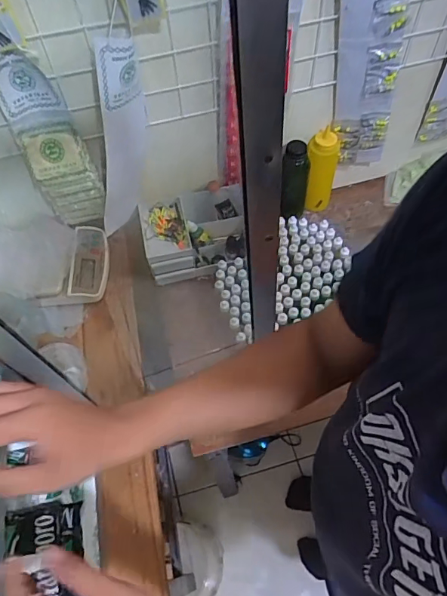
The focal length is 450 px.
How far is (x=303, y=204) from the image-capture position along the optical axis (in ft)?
3.120

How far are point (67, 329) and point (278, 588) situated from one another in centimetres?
98.9

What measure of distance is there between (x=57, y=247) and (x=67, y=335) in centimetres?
16.4

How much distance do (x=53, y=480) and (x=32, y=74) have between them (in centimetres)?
55.2

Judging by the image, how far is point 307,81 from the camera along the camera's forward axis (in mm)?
767

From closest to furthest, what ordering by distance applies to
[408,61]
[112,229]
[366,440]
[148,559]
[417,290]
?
1. [417,290]
2. [366,440]
3. [148,559]
4. [408,61]
5. [112,229]

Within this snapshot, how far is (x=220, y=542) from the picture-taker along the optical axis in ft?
4.347

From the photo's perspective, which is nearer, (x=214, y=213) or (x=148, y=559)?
(x=148, y=559)

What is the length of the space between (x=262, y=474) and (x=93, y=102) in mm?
1164

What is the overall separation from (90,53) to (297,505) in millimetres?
1295

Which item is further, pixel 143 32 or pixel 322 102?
pixel 322 102

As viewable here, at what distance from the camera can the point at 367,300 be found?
36.1 centimetres

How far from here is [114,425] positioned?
38.5 cm

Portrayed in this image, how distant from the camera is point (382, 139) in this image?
0.867m

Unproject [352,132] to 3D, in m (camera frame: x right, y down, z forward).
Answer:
(0.246, -0.315, 0.864)

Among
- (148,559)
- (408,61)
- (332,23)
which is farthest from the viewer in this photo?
(408,61)

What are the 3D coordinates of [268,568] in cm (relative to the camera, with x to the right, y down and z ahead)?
(12.7, 76.7, 128.7)

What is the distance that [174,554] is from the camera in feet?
3.284

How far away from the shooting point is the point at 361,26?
678mm

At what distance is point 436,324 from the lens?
0.280m

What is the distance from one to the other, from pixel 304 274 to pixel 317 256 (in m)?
0.048

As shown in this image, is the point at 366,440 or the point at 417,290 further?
the point at 366,440

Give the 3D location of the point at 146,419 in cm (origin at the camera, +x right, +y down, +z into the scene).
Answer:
(-6.8, 10.8, 40.4)
